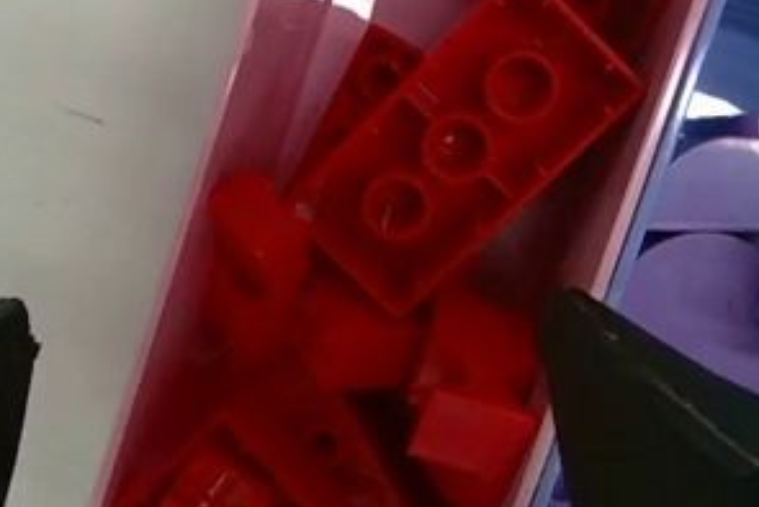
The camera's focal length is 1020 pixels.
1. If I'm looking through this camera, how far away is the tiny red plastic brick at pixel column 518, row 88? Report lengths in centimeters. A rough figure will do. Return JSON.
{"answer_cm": 19}
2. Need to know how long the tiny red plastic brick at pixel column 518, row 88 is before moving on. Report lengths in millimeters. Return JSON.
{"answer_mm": 63}
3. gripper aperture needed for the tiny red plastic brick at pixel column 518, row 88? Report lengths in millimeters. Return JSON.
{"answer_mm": 31}
